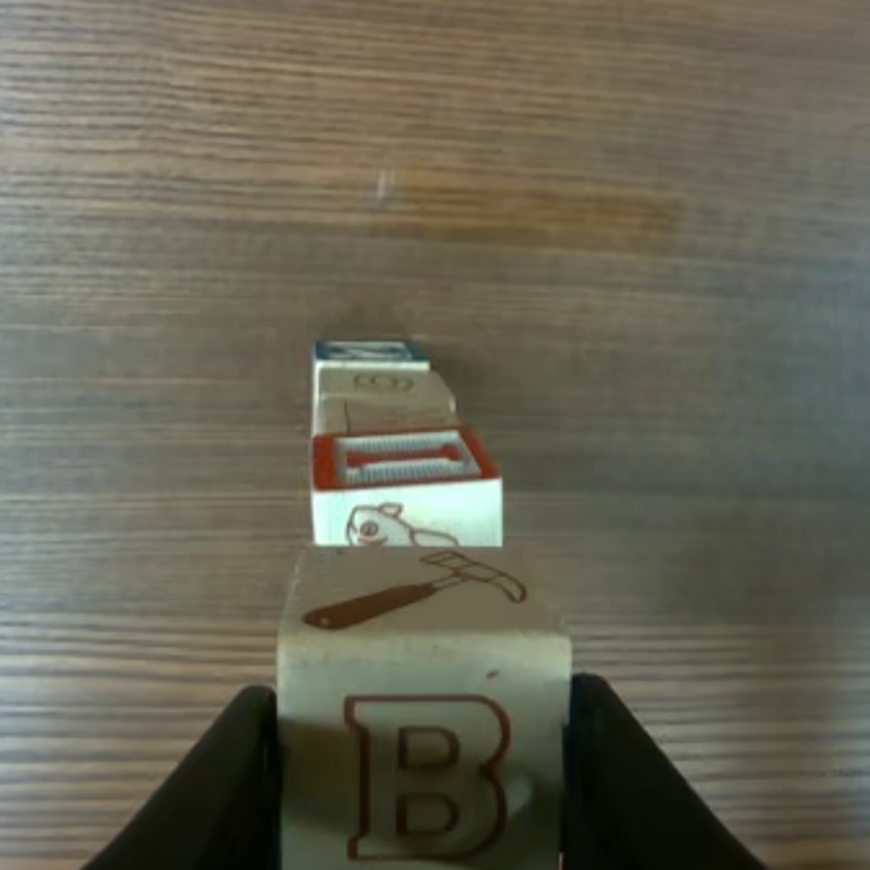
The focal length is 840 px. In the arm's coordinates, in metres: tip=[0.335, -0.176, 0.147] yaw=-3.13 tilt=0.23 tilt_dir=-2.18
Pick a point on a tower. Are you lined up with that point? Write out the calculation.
Tower: pixel (405, 488)
Spot straight below the gripper: (413, 726)
Error right in the image ≈ 0.003 m
Error up in the image ≈ 0.015 m
Image right, in the arm's axes = (cos(yaw), sin(yaw)) = (cos(-3.13), sin(-3.13)) = (-1.000, -0.012)
Image up, in the arm's axes = (-sin(yaw), cos(yaw)) = (0.012, -1.000)
Move = error right * image right + error up * image up = 0.003 * (-1.000, -0.012) + 0.015 * (0.012, -1.000) = (-0.003, -0.015) m
Target = tip + move = (0.335, -0.176) + (-0.003, -0.015) = (0.332, -0.191) m
Length of the move = sqrt((-0.003)^2 + (-0.015)^2) = 0.015 m
Lined up (within 0.02 m)? 0.015 < 0.02, so yes
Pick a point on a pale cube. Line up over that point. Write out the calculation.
Pale cube: pixel (425, 648)
Spot straight below the gripper: (413, 726)
Error right in the image ≈ 0.000 m
Error up in the image ≈ 0.013 m
Image right, in the arm's axes = (cos(yaw), sin(yaw)) = (cos(-3.13), sin(-3.13)) = (-1.000, -0.012)
Image up, in the arm's axes = (-sin(yaw), cos(yaw)) = (0.012, -1.000)
Move = error right * image right + error up * image up = 0.000 * (-1.000, -0.012) + 0.013 * (0.012, -1.000) = (0.000, -0.013) m
Target = tip + move = (0.335, -0.176) + (0.000, -0.013) = (0.335, -0.189) m
Length of the move = sqrt(0.000^2 + (-0.013)^2) = 0.013 m
Lined up before the move (within 0.02 m)? 0.013 < 0.02, so yes
